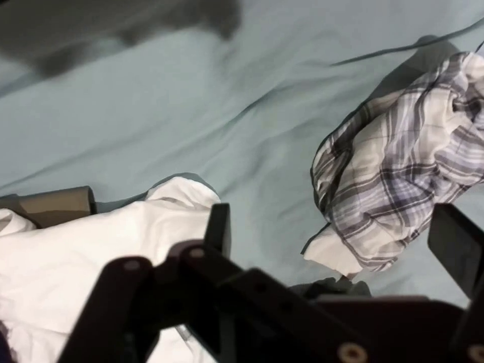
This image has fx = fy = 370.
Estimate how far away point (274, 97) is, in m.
0.466
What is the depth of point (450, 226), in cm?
14.4
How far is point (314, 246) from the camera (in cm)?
55.2
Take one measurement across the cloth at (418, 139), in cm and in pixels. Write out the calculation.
True size: about 17.0 cm
Endpoints: (391, 93), (454, 200)
Size in pixels = sqrt((454 - 391)^2 + (200 - 93)^2) = 124 px
